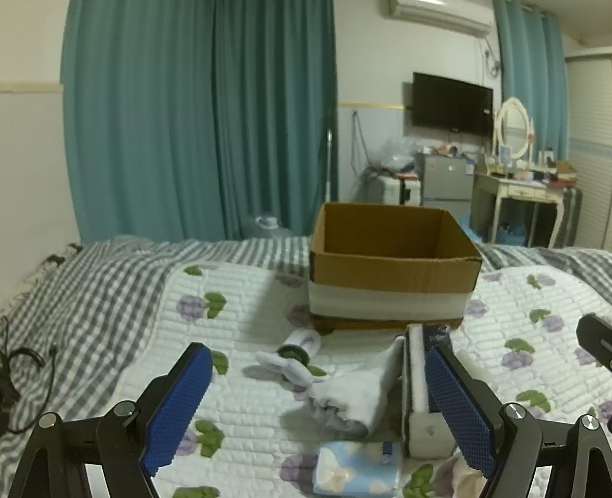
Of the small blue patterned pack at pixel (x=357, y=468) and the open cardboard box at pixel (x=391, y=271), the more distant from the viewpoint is the open cardboard box.
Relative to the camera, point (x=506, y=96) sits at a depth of 1.805 m.
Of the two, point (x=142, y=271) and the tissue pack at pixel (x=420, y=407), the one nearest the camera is the tissue pack at pixel (x=420, y=407).
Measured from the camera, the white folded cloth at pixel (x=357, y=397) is 0.233 m away.
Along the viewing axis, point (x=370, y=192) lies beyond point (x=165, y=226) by 0.741 m.
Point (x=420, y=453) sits 0.207 m from the camera.
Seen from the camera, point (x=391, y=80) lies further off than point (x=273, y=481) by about 1.711 m.
